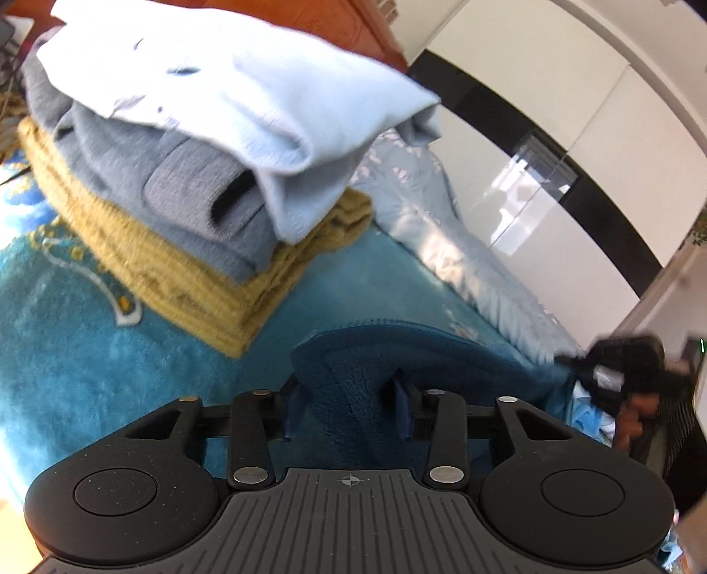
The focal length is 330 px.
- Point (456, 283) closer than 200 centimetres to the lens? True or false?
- true
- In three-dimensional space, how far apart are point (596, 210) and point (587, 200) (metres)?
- 0.089 metres
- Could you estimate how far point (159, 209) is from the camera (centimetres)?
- 11.6 centimetres
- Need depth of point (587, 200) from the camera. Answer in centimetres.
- 150.8 centimetres
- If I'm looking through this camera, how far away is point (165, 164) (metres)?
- 0.110 metres
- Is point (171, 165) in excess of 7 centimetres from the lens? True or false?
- true
